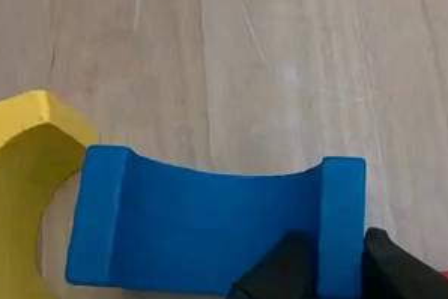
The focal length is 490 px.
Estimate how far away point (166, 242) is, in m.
0.12
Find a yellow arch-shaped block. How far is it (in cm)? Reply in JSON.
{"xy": [5, 149], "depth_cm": 10.7}
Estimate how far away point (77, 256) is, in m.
0.10
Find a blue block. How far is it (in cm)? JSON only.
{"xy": [178, 227], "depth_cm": 11.6}
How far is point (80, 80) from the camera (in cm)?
14.2
